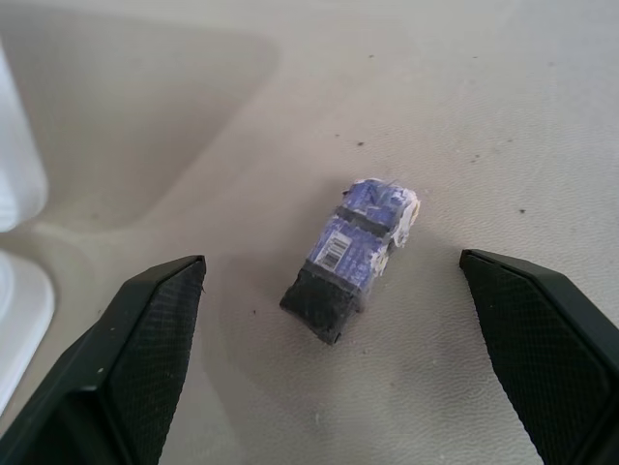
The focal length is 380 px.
From the lens, the spot at pixel (154, 228) is about 0.12 metres away.
The spot at pixel (278, 250) is at a depth of 0.11 metres.
The z-distance from the camera to the spot at pixel (406, 431) is 0.09 metres.
The spot at pixel (549, 196) lies at roughly 0.11 metres from the camera.
